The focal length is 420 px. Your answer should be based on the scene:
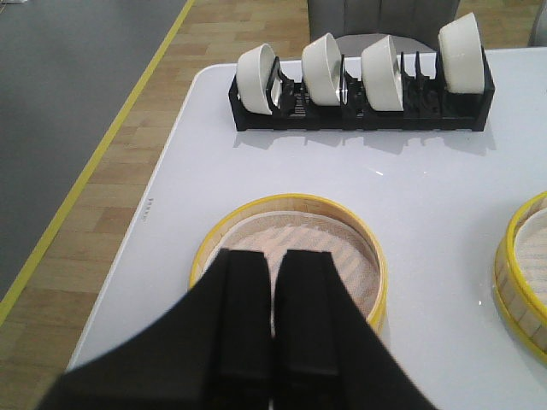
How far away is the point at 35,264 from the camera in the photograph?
166.4 cm

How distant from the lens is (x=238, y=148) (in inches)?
28.08

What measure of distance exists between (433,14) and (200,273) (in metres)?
1.154

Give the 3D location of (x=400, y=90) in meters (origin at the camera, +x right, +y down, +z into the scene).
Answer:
(0.201, -0.153, 0.670)

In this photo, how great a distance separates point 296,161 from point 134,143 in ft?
5.294

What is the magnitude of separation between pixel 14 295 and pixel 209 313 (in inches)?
71.14

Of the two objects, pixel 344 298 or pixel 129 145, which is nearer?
pixel 344 298

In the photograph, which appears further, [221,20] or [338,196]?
[221,20]

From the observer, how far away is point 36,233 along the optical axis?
1.702 meters

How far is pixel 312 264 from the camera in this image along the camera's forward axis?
0.108 metres

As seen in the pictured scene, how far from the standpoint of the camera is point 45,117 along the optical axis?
1.814 metres

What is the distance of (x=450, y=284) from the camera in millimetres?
500

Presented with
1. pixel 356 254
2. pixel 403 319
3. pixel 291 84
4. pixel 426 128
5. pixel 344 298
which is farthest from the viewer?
pixel 291 84

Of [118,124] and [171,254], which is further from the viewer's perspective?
[118,124]

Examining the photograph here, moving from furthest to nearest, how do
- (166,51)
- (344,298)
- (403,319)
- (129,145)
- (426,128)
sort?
(166,51), (129,145), (426,128), (403,319), (344,298)

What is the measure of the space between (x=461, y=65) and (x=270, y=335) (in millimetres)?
612

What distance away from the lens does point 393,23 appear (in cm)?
139.4

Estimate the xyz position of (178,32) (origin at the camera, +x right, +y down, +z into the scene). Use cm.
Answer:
(-64.7, -103.2, 283.8)

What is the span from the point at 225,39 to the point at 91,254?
1.627 m

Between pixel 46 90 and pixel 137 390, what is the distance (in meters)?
2.070

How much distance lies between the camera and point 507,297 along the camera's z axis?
449 millimetres

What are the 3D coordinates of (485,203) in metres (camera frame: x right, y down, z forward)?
(0.285, 0.024, 0.568)

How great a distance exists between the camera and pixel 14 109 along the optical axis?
167.2 centimetres
